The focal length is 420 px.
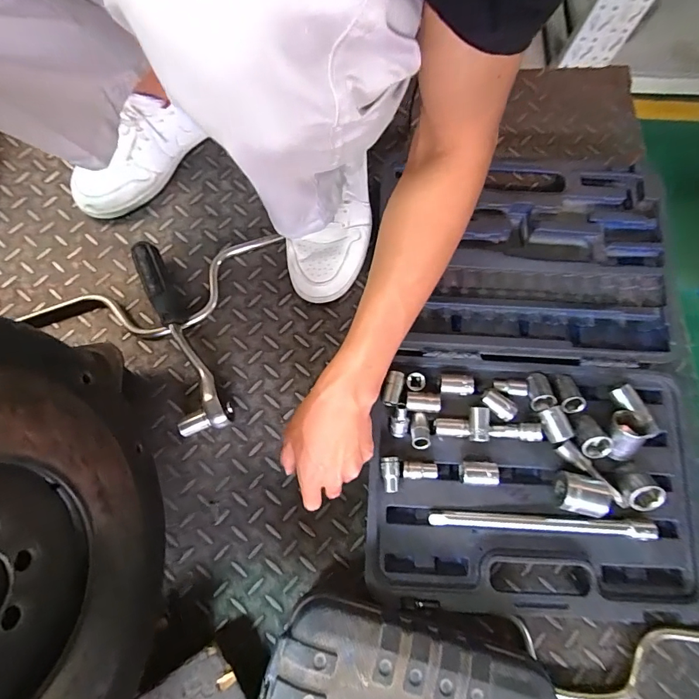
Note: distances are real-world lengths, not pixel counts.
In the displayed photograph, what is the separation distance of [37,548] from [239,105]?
0.964ft

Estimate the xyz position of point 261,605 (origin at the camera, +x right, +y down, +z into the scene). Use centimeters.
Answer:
(-9.9, 28.9, 47.1)

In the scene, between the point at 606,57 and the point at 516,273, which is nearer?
the point at 516,273

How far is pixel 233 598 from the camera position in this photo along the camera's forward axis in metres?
0.474

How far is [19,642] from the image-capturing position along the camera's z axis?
25.0 centimetres

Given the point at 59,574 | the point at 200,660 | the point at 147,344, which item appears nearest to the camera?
the point at 59,574

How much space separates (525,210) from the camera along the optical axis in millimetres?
557

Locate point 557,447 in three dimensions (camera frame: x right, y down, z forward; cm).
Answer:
(23.9, 11.3, 48.0)

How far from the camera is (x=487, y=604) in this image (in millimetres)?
437

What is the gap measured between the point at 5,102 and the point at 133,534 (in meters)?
0.369

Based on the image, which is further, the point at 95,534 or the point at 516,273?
the point at 516,273

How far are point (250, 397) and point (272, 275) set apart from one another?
0.543 ft

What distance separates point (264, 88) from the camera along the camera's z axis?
16.2cm

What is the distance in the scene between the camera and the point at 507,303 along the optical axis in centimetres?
53.7

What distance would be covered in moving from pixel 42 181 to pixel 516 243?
65.2cm

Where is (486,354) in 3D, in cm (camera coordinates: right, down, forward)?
(16.6, 0.7, 50.8)

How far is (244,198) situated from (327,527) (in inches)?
17.60

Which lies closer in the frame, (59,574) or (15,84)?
(59,574)

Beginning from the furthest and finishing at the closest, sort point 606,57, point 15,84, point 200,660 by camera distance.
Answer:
1. point 606,57
2. point 200,660
3. point 15,84

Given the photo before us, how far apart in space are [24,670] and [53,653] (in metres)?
0.016

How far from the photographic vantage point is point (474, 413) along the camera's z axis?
482mm

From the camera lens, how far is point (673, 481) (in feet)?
1.572

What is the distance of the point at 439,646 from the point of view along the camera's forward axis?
15.80 inches
